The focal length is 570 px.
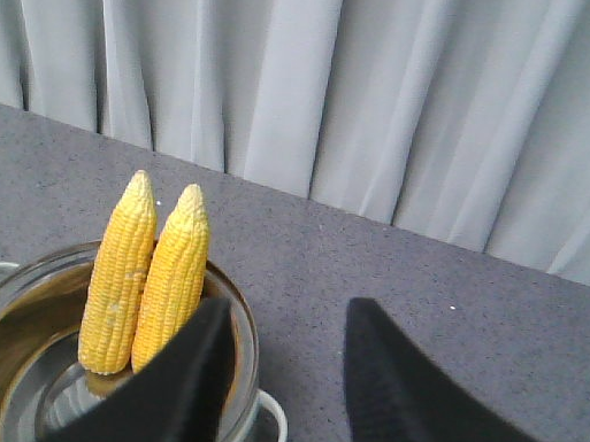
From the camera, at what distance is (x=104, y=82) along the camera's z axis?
0.807 m

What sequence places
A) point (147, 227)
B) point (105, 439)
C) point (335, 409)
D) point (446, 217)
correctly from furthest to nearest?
point (446, 217), point (335, 409), point (147, 227), point (105, 439)

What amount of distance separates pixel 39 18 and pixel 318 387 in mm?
584

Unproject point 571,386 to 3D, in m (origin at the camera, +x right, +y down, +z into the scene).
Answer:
(0.292, 0.175, 0.619)

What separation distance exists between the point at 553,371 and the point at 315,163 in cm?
37.5

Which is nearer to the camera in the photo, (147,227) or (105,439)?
(105,439)

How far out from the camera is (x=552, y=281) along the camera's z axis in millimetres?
730

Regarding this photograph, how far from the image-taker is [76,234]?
0.700 m

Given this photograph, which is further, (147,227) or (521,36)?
(521,36)

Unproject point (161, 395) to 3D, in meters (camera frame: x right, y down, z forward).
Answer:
(-0.018, 0.024, 0.078)

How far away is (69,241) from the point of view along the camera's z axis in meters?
0.692

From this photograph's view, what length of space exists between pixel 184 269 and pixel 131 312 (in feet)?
0.214

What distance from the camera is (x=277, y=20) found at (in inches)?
25.61

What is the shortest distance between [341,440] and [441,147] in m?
0.365

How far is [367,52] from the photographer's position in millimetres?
666

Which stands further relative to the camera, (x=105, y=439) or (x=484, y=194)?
(x=484, y=194)

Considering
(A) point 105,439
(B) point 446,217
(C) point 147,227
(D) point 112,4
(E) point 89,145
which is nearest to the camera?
(A) point 105,439

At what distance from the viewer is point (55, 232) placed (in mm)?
699

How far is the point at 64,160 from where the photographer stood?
0.799m

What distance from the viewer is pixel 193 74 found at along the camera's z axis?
746 millimetres

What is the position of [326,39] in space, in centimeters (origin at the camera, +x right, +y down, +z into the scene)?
(3.5, -20.5, 63.8)

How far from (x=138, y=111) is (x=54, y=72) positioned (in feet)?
0.427

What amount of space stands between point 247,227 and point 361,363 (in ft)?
2.143
